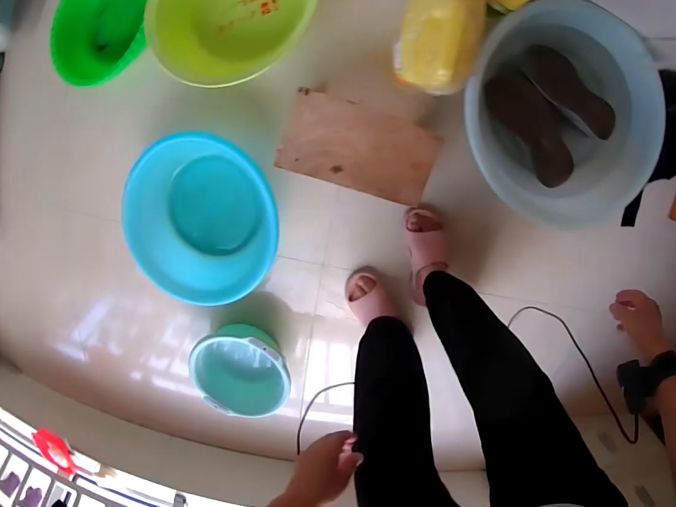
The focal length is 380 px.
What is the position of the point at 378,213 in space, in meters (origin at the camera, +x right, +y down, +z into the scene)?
(0.090, -0.089, 0.834)

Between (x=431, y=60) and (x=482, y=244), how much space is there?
51.4 centimetres

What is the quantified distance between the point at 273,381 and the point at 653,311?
2.722ft

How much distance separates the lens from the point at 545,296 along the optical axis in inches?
34.13

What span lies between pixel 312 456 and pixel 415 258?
0.53 m

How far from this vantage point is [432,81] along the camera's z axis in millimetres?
492

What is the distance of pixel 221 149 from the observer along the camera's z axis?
67.4 cm

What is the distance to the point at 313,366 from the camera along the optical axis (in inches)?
72.95

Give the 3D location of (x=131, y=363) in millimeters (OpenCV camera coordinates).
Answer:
(-970, 482, 1475)

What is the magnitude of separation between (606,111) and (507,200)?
0.33 meters

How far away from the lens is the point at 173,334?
167.9cm

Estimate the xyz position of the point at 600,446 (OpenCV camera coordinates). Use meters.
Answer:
(0.907, 0.727, 0.980)

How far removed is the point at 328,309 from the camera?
3.062 ft

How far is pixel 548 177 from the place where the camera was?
0.68m

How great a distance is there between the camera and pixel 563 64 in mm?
602

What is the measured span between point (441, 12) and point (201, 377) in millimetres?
941

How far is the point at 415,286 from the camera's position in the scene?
0.85m
